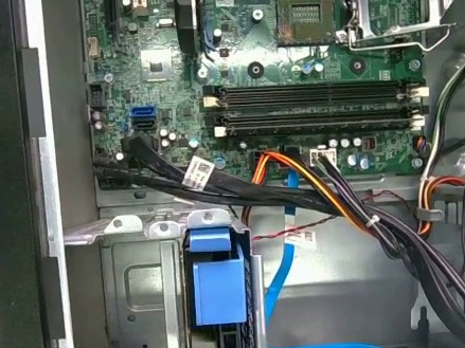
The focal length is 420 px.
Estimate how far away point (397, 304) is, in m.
0.342
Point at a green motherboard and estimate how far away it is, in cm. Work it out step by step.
Position in the image: (271, 17)
Opposite edges: (87, 69), (422, 69)
Size in the image = 422 - 87 = 335 px
Actual size ≈ 24.5 cm
Distance from the camera = focal length × actual size / size in the image = 420 × 24.5 / 335 = 30.7 cm
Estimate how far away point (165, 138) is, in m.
0.301
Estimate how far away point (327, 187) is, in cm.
26.0
